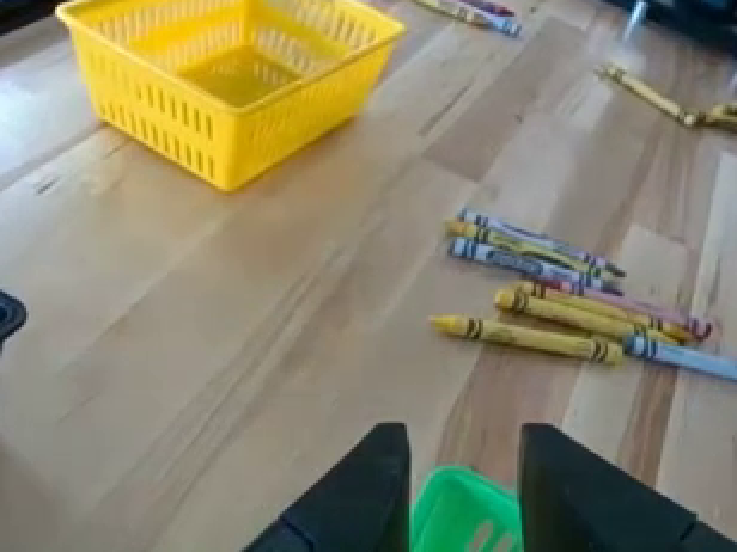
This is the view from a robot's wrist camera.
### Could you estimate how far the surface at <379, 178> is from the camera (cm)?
around 43 cm

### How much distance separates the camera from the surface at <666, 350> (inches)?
around 14 in

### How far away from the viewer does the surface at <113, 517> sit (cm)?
around 25 cm

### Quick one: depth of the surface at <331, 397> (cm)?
around 31 cm

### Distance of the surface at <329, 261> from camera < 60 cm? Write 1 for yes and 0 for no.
1

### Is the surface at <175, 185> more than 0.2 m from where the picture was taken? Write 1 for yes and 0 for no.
1

